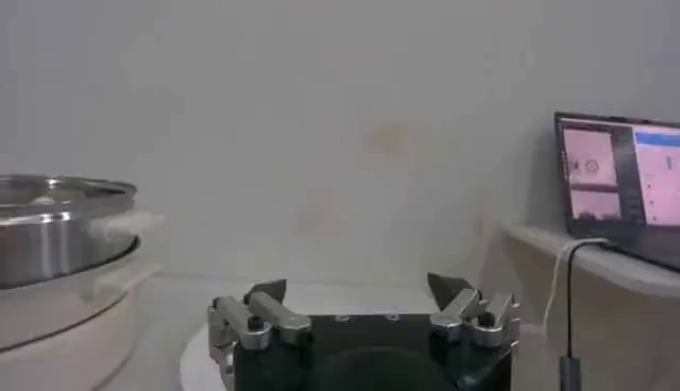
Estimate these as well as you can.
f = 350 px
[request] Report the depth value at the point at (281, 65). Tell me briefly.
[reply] 687 millimeters, roughly.
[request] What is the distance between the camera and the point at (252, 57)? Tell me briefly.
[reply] Looks like 682 millimeters.
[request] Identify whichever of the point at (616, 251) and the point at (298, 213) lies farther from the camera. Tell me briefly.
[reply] The point at (298, 213), by depth.
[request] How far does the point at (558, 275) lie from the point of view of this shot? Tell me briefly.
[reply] Around 555 millimeters.
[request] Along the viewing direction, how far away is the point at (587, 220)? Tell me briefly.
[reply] I'd estimate 673 millimeters.
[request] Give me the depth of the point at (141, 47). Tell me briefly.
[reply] I'd estimate 669 millimeters.
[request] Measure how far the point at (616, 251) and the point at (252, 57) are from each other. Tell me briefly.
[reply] approx 732 millimeters
